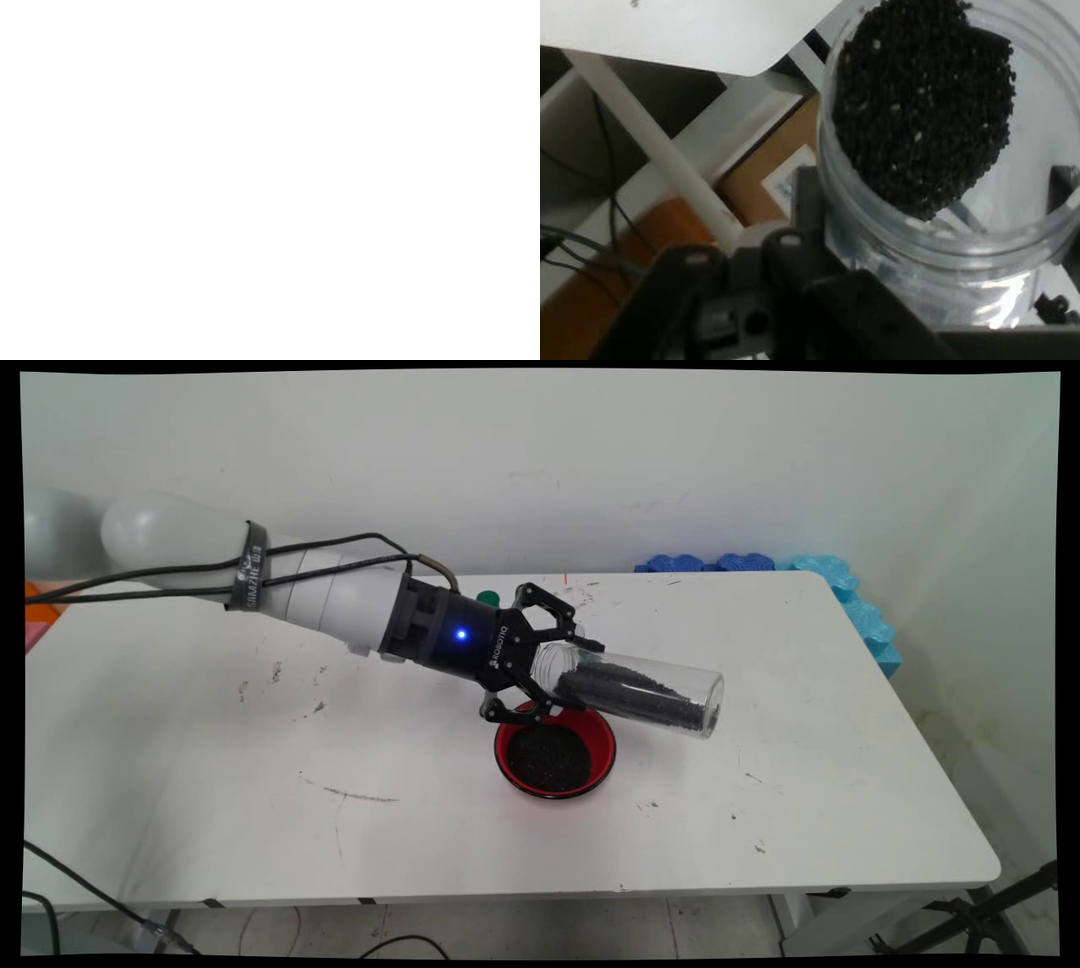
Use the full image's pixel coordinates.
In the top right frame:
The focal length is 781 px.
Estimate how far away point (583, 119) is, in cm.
132.8
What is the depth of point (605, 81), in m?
1.167
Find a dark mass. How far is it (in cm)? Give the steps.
Position in the image: (922, 98)
Edges: (856, 31), (990, 165)
Apparent span = sqrt((990 - 856)^2 + (165 - 31)^2) = 190 px
True span: about 4.7 cm
Distance from the camera = focal length * true span / apparent span = 781 * 4.7 / 190 = 19.3 cm
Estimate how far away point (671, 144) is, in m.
1.137
